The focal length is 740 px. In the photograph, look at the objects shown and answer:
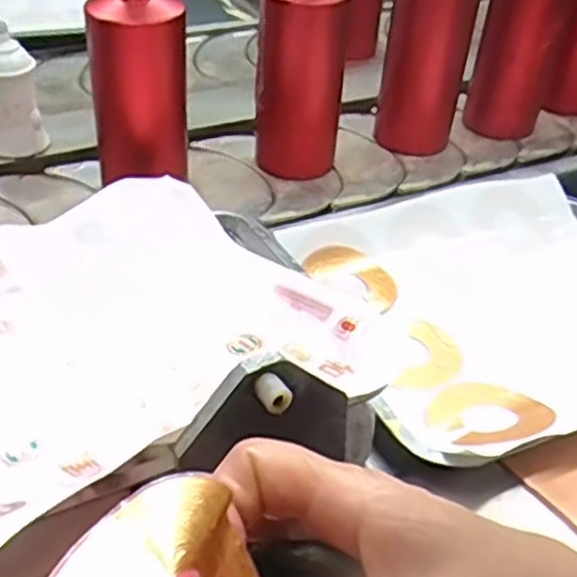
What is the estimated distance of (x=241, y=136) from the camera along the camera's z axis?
2.650 ft

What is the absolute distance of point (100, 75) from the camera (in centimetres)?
63.4

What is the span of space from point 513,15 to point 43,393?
24.05 inches

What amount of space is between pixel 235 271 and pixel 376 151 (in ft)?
1.04

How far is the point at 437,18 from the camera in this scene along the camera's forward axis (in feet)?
2.38

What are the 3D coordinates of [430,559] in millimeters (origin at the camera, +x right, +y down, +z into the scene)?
(39, 74, 203)

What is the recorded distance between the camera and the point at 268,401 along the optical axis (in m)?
0.36

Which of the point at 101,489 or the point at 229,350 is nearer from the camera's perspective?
the point at 101,489

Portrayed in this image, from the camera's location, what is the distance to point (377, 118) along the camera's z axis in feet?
2.83

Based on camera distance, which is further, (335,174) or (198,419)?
(335,174)

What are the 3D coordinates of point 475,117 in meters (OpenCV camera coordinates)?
(0.231, -0.211, 0.929)

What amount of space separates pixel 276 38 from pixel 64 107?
29.4 centimetres

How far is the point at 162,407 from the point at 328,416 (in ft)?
0.37

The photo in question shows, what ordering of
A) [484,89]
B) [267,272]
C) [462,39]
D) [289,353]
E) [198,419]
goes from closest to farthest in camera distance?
[198,419] < [289,353] < [267,272] < [462,39] < [484,89]

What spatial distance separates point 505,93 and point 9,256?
0.59 m

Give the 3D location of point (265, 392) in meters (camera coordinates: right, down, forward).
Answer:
(-0.011, 0.051, 0.362)

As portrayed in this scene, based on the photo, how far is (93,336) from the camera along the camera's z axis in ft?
1.70

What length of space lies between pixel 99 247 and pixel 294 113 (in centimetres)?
25.7

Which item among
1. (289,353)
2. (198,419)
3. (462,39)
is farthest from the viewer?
(462,39)

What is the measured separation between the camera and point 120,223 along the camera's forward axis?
605mm

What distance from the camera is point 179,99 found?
659mm

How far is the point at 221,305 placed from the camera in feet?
1.78
